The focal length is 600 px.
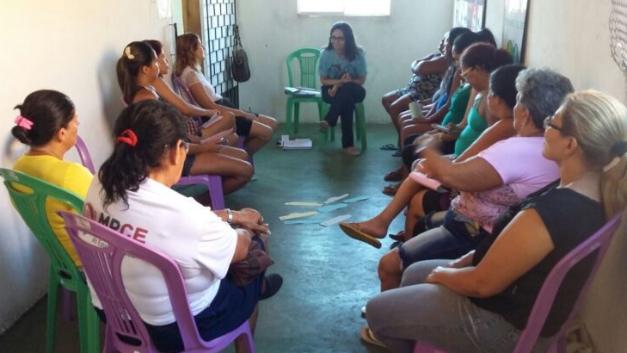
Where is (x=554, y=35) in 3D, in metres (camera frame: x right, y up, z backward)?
(1.08, 0.63, -2.72)

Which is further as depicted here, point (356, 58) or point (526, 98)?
point (356, 58)

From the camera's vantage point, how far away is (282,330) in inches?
102

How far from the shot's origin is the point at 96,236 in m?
1.59

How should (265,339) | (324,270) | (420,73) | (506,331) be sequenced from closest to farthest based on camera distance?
(506,331), (265,339), (324,270), (420,73)

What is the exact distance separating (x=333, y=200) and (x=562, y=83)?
7.63 ft

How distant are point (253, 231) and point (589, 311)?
121 cm

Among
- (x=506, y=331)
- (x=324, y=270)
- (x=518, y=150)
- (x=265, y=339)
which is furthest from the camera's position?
(x=324, y=270)

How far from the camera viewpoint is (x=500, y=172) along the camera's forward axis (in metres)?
2.03

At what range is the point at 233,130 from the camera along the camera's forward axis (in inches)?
170

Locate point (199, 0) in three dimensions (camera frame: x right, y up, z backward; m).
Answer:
(-0.99, 1.52, -5.21)

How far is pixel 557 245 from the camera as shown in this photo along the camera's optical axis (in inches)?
59.1

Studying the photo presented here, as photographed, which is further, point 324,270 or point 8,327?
point 324,270

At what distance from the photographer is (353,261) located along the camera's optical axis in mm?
3261

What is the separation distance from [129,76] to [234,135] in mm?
1008

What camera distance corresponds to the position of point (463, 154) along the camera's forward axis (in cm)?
258

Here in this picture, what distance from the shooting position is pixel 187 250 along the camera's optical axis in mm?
1597

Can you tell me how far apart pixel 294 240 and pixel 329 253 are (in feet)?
0.90

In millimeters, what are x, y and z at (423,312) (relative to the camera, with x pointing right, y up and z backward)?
(323, -397, -1760)

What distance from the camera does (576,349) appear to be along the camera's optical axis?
201cm

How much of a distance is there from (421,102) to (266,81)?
2307mm

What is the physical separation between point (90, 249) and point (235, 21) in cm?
522

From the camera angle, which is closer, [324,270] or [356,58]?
[324,270]
